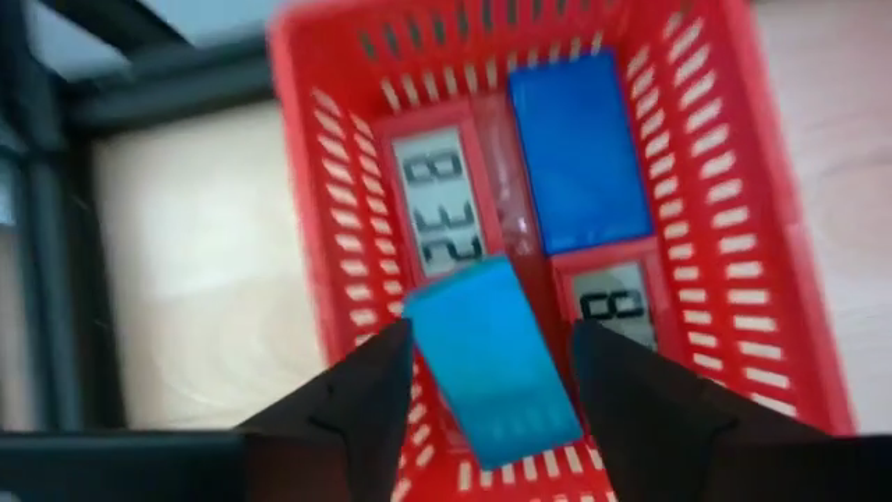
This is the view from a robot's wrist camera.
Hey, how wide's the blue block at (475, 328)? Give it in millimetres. Just about 31 mm.
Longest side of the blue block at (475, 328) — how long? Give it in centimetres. Around 5.4 cm, longest side.
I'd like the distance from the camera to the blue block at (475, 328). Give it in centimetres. The camera is 12.6 cm from the blue block at (475, 328).
